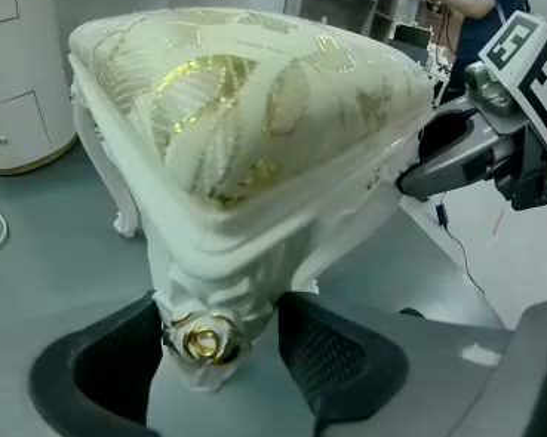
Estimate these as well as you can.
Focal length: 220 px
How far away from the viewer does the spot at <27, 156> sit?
About 425 mm.
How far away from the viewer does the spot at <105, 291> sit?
About 354 mm.
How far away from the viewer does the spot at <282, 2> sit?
About 939 mm.
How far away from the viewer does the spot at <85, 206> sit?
About 451 mm.
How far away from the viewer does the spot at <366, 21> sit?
About 1175 mm.
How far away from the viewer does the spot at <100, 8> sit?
About 510 mm.
